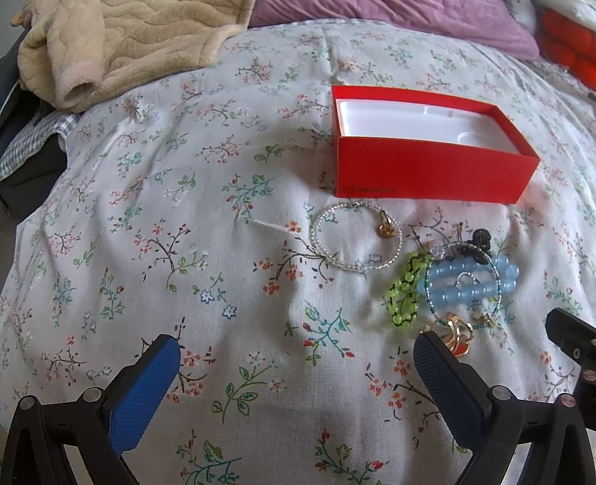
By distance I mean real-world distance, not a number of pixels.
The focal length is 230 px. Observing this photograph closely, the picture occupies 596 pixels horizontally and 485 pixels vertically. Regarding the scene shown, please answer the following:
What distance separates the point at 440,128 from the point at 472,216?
8.7 centimetres

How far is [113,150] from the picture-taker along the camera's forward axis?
0.331 metres

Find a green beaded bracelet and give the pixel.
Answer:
(403,293)

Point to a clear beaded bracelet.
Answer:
[357,237]

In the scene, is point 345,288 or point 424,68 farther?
point 424,68

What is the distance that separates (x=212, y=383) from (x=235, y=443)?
39 millimetres

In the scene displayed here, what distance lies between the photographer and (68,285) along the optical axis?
200 millimetres

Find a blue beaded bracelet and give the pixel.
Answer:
(471, 281)

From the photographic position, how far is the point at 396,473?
10.4 cm

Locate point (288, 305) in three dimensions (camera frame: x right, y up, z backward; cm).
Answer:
(-0.6, -3.3, -16.6)

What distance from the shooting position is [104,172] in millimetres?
299

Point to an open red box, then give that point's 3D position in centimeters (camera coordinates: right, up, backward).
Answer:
[428,172], at (9.8, 6.0, -18.5)

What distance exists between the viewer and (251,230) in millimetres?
198

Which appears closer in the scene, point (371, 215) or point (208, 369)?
point (208, 369)

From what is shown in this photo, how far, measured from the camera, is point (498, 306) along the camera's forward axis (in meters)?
0.154

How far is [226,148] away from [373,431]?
0.873 feet

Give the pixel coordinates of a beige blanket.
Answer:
(123, 44)

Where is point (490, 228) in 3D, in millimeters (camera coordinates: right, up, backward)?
(159, 19, -186)

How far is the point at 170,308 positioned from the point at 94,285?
0.099 metres

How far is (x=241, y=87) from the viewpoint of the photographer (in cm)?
35.2

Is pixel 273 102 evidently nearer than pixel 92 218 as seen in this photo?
No

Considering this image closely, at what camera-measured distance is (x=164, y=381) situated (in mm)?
86
